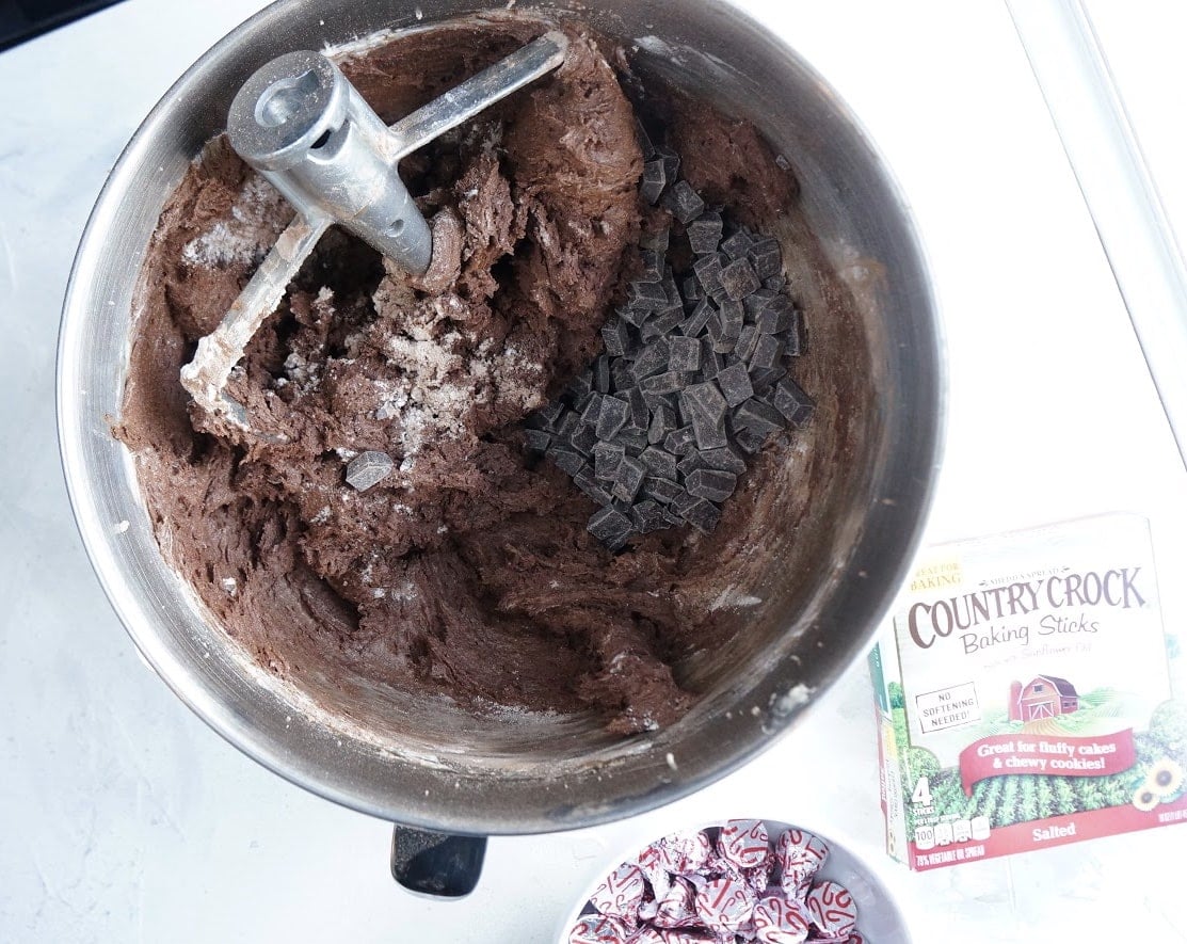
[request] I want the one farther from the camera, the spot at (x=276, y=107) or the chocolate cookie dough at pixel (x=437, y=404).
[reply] The chocolate cookie dough at pixel (x=437, y=404).
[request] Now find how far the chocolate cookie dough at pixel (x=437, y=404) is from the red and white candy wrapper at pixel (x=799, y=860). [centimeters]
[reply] 18.9 centimeters.
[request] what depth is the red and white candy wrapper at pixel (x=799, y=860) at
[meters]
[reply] 0.386 meters.
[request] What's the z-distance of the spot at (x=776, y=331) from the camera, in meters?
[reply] 0.352 meters.
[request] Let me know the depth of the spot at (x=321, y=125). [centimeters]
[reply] 27.2 centimeters.
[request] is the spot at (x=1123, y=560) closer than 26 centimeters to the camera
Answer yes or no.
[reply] No.
